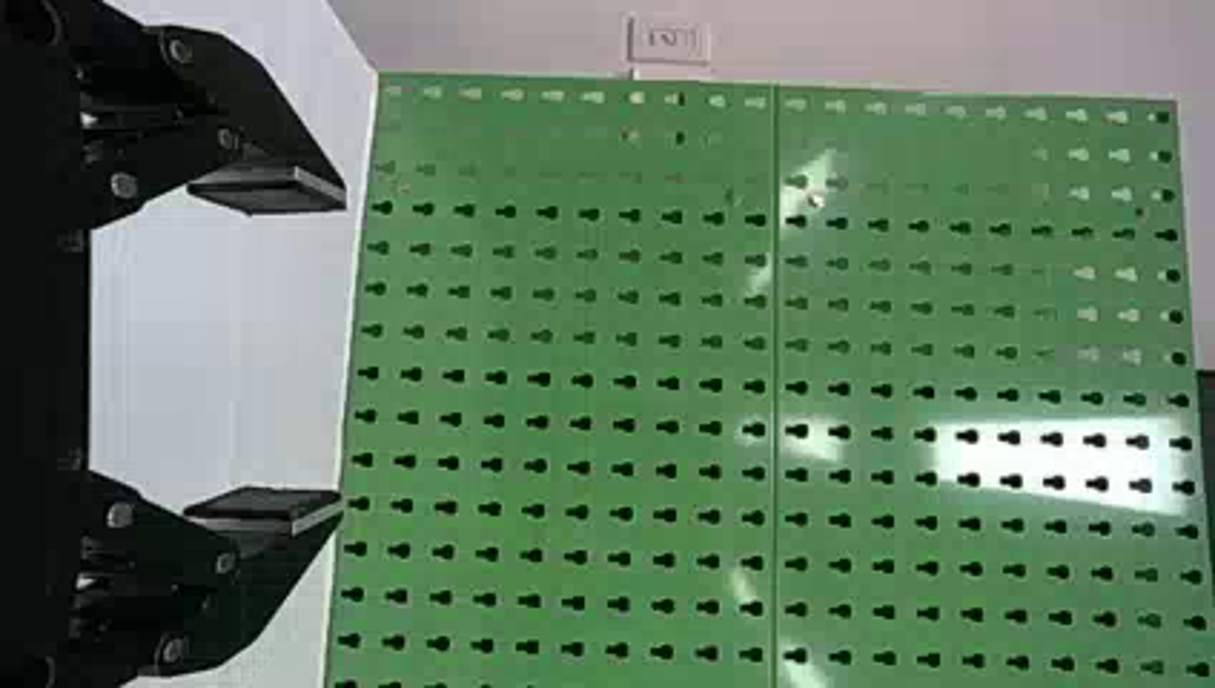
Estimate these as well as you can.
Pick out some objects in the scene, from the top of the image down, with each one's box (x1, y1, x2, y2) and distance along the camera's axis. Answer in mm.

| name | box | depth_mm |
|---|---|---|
| white sign | [628, 17, 711, 66] | 937 |
| green metal pegboard | [330, 75, 1212, 688] | 727 |

